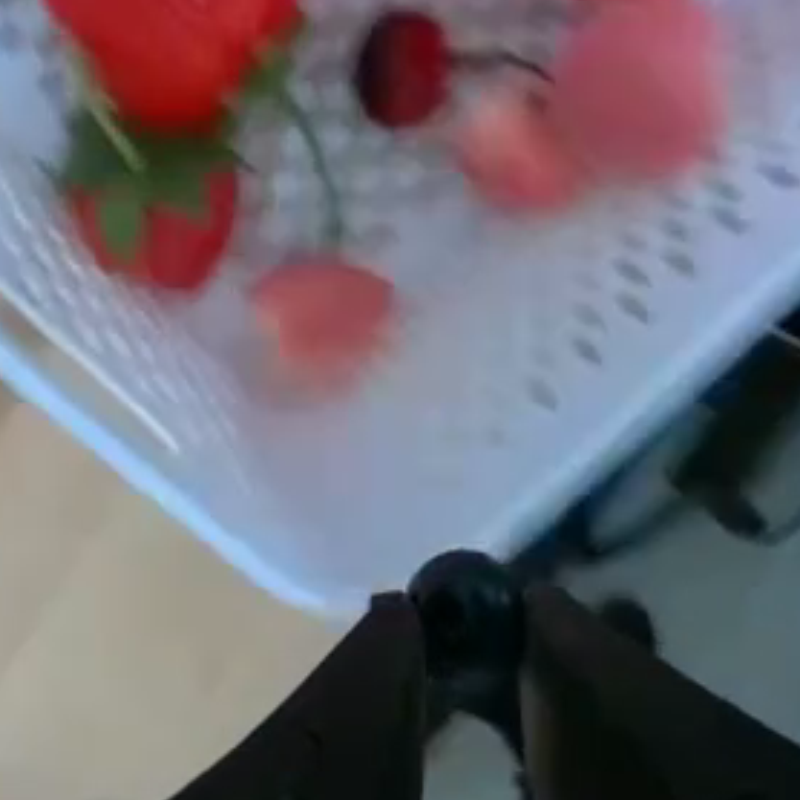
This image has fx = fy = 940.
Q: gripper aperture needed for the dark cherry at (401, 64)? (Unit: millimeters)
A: 18mm
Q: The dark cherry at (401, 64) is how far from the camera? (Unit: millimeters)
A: 185mm
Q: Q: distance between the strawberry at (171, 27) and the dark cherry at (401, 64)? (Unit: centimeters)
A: 4.8cm
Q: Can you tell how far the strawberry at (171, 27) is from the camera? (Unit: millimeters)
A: 158mm
